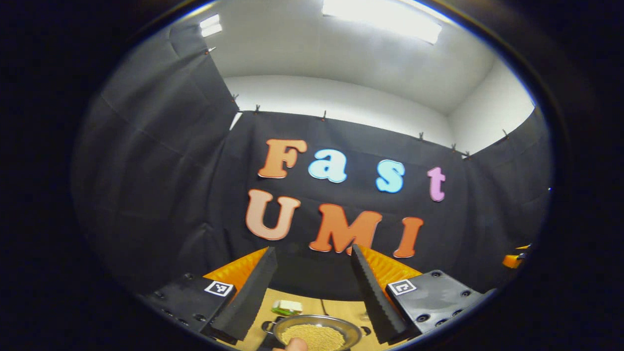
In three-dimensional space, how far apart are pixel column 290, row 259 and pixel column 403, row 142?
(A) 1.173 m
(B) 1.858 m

A

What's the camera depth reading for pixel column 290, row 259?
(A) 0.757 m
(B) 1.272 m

A

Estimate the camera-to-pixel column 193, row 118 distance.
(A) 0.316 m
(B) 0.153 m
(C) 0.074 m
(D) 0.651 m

D

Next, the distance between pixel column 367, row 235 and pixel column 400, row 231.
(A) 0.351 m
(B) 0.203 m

B

